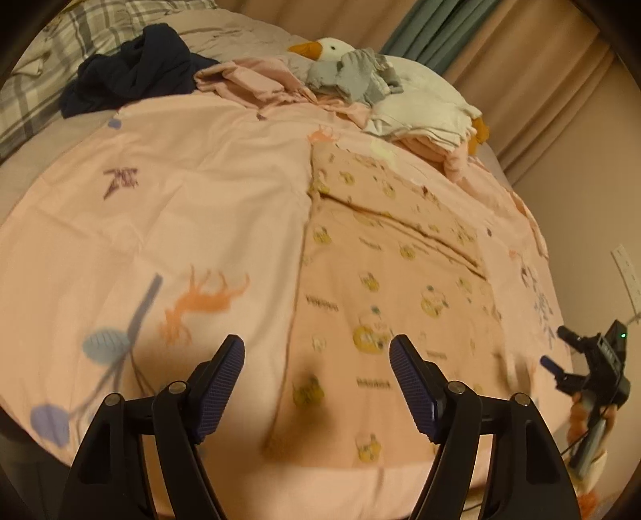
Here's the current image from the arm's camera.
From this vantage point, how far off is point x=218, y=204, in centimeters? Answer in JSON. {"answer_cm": 23.3}
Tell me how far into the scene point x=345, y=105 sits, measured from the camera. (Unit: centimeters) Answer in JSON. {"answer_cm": 49.4}
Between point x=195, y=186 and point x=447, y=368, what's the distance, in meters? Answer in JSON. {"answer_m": 0.345}
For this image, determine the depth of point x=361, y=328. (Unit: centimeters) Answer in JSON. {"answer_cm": 22.3}
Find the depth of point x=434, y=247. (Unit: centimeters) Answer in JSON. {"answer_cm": 35.9}
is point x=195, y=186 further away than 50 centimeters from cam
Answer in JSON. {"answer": false}
